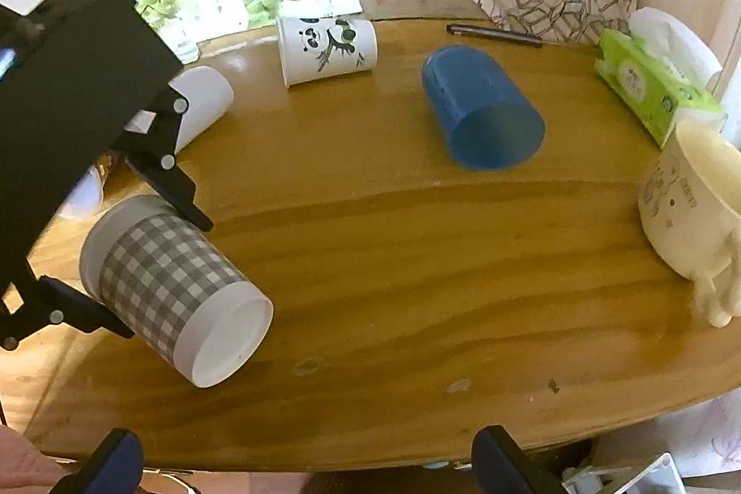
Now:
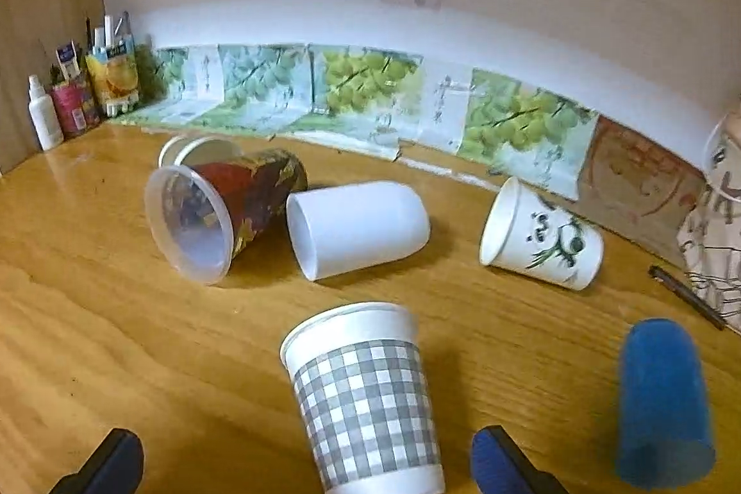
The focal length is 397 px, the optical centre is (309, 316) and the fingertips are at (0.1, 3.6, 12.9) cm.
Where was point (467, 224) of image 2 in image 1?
[268, 71]
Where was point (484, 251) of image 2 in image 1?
[285, 80]
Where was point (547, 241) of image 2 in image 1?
[321, 44]
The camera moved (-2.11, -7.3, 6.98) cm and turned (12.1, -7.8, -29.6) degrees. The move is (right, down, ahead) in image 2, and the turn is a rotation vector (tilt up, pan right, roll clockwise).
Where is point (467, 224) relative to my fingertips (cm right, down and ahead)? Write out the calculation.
Same point in image 1: (268, 71)
Lens distortion: significant, but it mostly cancels in the depth
Corrected for the turn = (268, 71) rotated by (-12.1, 7.8, 29.6) degrees = (417, 193)
Shift in x = 417 - 467 = -50 px
Pixels from centre = 417 - 309 = 108 px
Depth = (focal length × move right - pixels from centre × move ahead) / shift = (397 × (-2.11) - 108 × 6.98) / (-50) = (-837.67 - 753.84) / (-50) = -1591.51 / (-50) = 31.8 cm
Right of the camera ≈ 13.7 cm
Down from the camera ≈ -8.0 cm
Offset = (right, down, depth) - fingertips = (13.7, -8.0, 31.8) - (0.1, 3.6, 12.9) = (13.6, -11.6, 18.9) cm
Between the fingers? no
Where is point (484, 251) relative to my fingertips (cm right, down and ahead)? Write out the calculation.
Same point in image 1: (285, 80)
Lens distortion: significant, but it mostly cancels in the depth
Corrected for the turn = (285, 80) rotated by (-12.1, 7.8, 29.6) degrees = (428, 206)
Shift in x = 428 - 484 = -56 px
Pixels from centre = 428 - 309 = 119 px
Depth = (focal length × move right - pixels from centre × move ahead) / shift = (397 × (-2.11) - 119 × 6.98) / (-56) = (-837.67 - 830.62) / (-56) = -1668.29 / (-56) = 29.8 cm
Right of the camera ≈ 14.3 cm
Down from the camera ≈ -5.3 cm
Offset = (right, down, depth) - fingertips = (14.3, -5.3, 29.8) - (0.1, 3.6, 12.9) = (14.2, -8.9, 16.9) cm
Between the fingers? no
